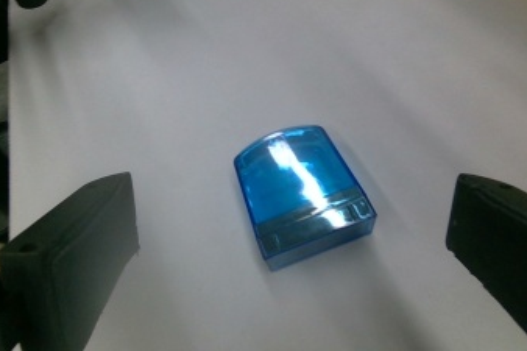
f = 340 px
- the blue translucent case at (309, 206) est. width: 48 mm.
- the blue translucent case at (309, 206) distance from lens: 143 mm.
